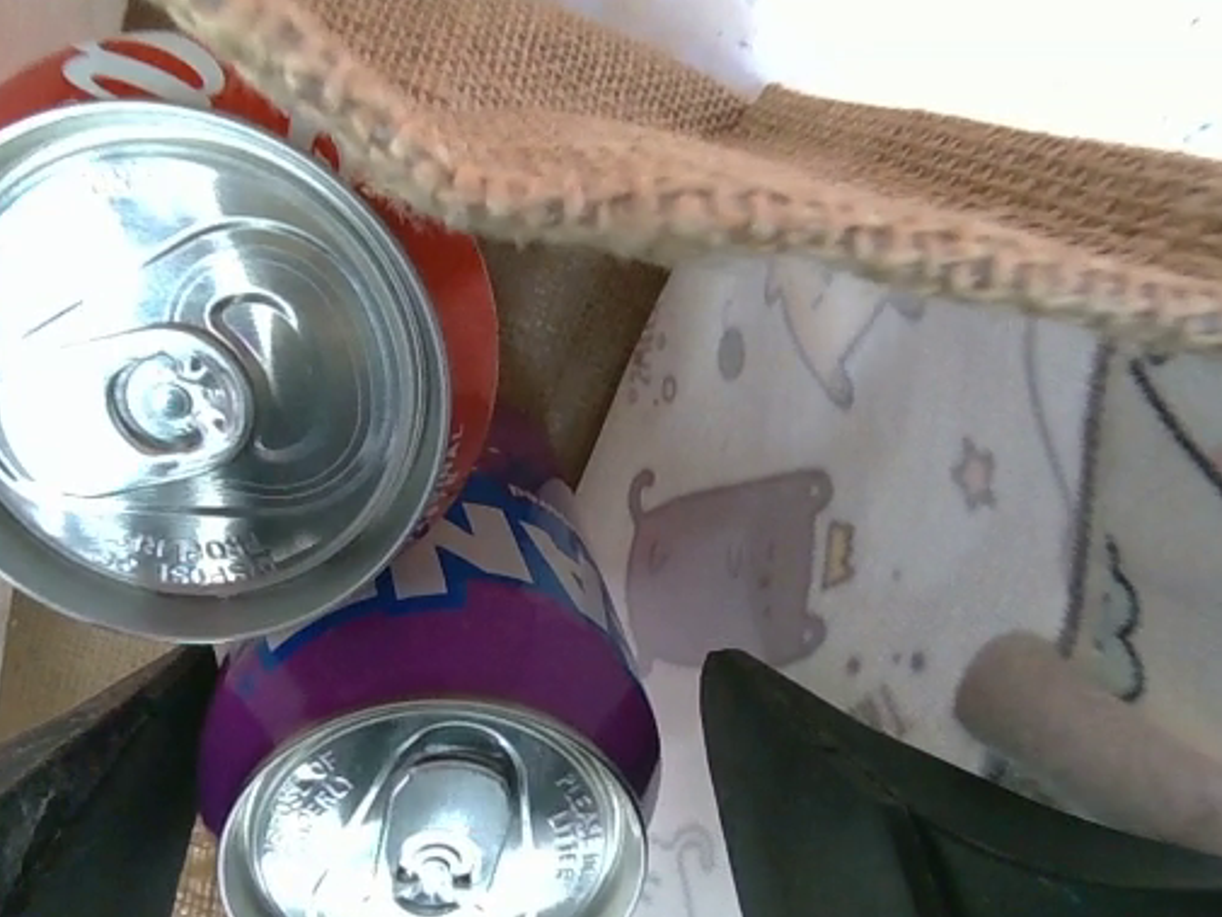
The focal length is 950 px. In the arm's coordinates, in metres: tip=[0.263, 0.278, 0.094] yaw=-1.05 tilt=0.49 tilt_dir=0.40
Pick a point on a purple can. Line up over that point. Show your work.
Purple can: pixel (429, 760)
Going straight down, the gripper lands at: (462, 661)
Offset right in the image: about -0.005 m
Offset up in the image: about 0.009 m (measured in the arm's xy plane; from this camera angle, the point appears below the landing spot)
Image right, in the arm's axes = (cos(yaw), sin(yaw)) = (cos(-1.05), sin(-1.05)) = (0.498, -0.867)
Image up, in the arm's axes = (-sin(yaw), cos(yaw)) = (0.867, 0.498)
Move = offset right * image right + offset up * image up = -0.005 * (0.498, -0.867) + 0.009 * (0.867, 0.498) = (0.005, 0.009) m
New position = tip + move = (0.263, 0.278) + (0.005, 0.009) = (0.268, 0.287) m
Length of the move = sqrt(0.005^2 + 0.009^2) = 0.010 m
Lined up to begin with (within 0.02 m)? 0.010 < 0.02, so yes
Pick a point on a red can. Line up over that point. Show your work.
Red can: pixel (151, 64)
Going straight down, the gripper lands at: (462, 661)
Offset right in the image: about -0.029 m
Offset up in the image: about 0.081 m
Image right, in the arm's axes = (cos(yaw), sin(yaw)) = (cos(-1.05), sin(-1.05)) = (0.498, -0.867)
Image up, in the arm's axes = (-sin(yaw), cos(yaw)) = (0.867, 0.498)
Move = offset right * image right + offset up * image up = -0.029 * (0.498, -0.867) + 0.081 * (0.867, 0.498) = (0.056, 0.065) m
New position = tip + move = (0.263, 0.278) + (0.056, 0.065) = (0.319, 0.343) m
Length of the move = sqrt(0.056^2 + 0.065^2) = 0.086 m
Lined up to begin with (within 0.02 m)? 0.086 >= 0.02, so no
